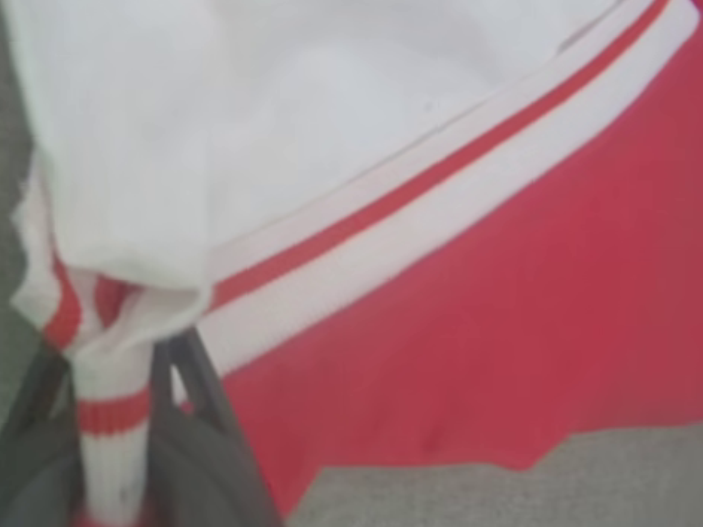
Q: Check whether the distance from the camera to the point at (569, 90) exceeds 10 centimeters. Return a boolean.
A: true
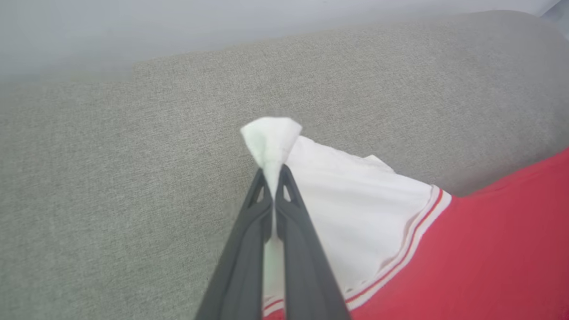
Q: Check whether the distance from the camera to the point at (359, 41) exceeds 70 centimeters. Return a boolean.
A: false
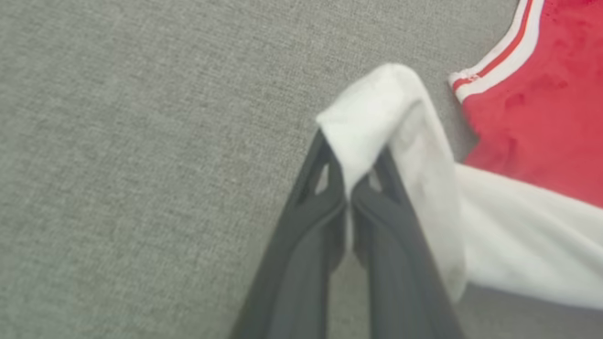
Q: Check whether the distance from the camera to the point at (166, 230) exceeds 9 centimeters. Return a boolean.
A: true
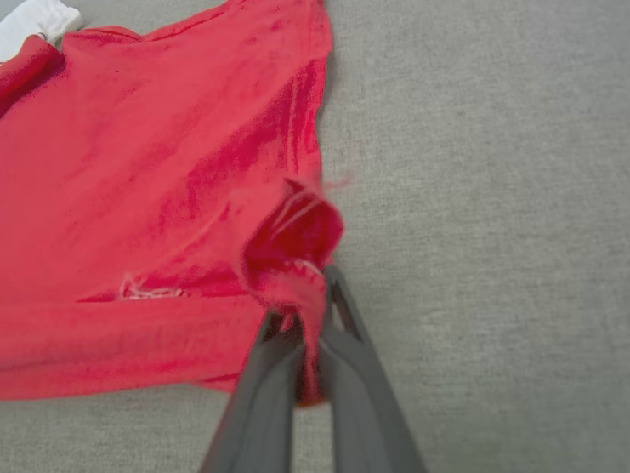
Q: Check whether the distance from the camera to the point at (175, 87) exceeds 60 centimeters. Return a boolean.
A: false
